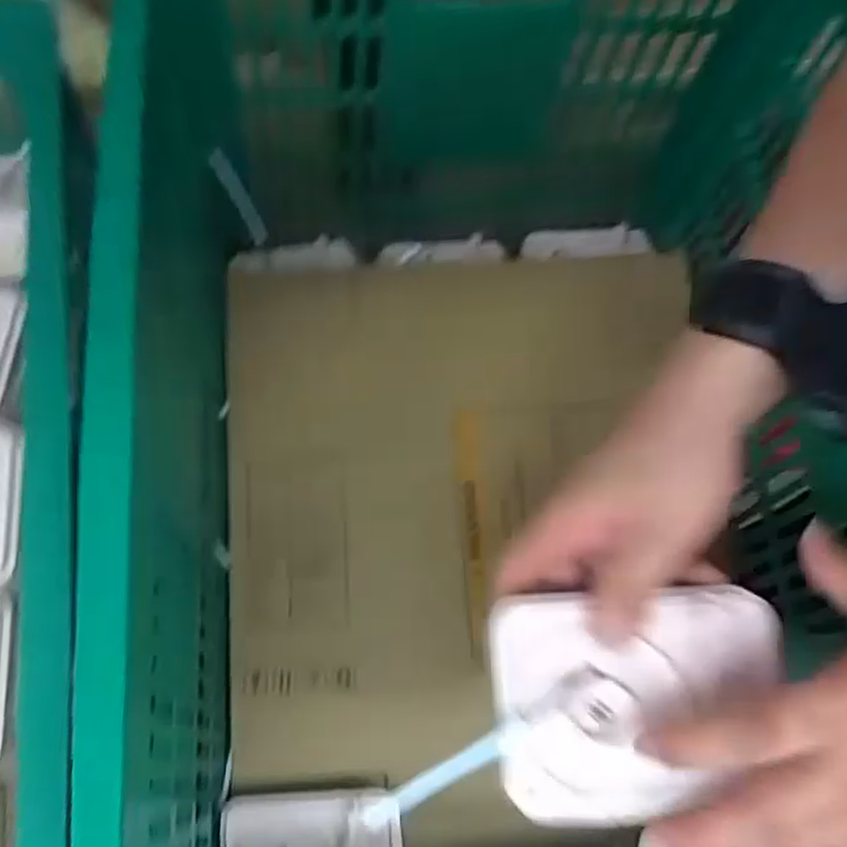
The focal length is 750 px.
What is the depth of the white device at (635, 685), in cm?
33.6
